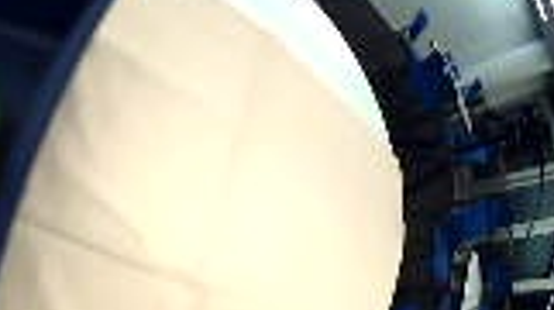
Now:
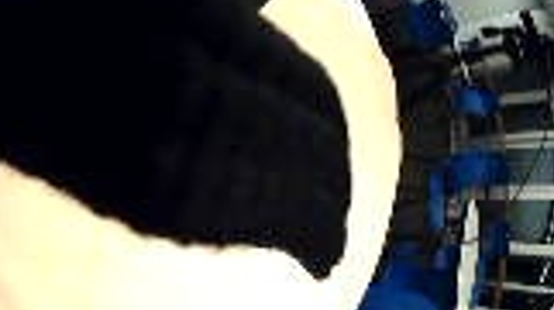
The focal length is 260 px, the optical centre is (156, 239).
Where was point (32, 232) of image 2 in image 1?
out of view
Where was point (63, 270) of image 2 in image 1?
out of view
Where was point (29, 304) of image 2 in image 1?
out of view
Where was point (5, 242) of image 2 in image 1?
out of view
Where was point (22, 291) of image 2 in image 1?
out of view
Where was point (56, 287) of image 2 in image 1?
out of view
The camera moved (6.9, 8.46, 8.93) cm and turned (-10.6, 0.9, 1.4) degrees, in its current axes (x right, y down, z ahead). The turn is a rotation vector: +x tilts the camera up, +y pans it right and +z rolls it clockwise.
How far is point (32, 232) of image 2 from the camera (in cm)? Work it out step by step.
Same point in image 1: out of view, so can't triangulate
Depth by eye ≈ 17.8 cm
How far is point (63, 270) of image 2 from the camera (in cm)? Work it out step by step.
Same point in image 1: out of view, so can't triangulate
Depth by eye ≈ 19.0 cm
